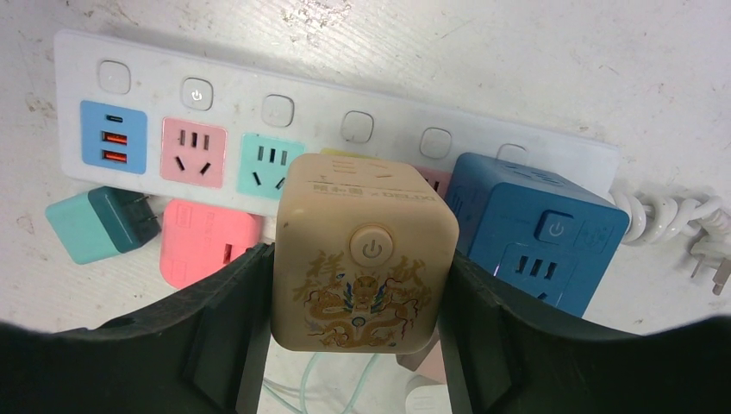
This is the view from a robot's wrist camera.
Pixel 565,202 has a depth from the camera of 14.5 centimetres.
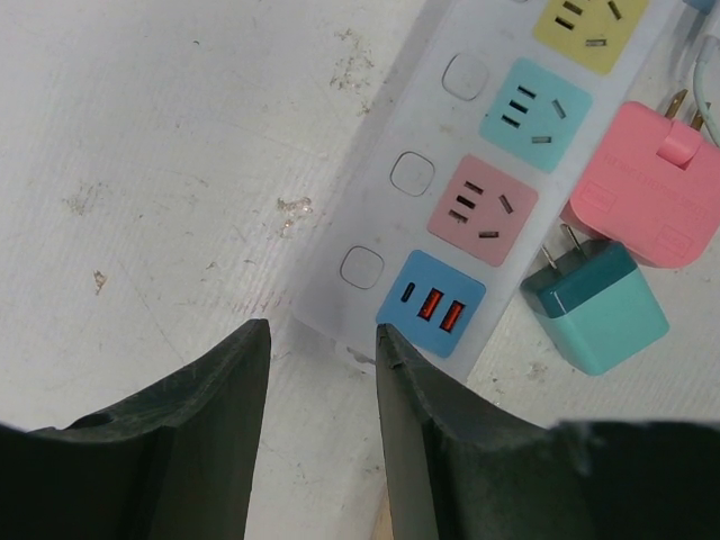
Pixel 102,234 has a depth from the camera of 21.9 centimetres.
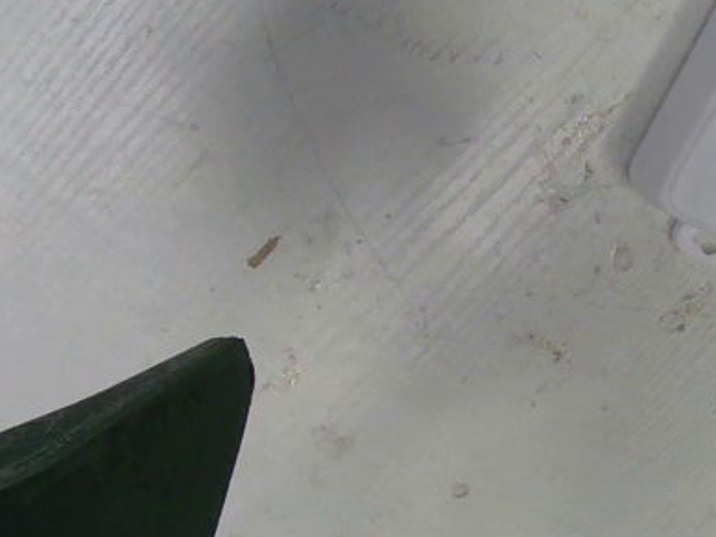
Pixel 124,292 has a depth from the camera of 24.7 centimetres.
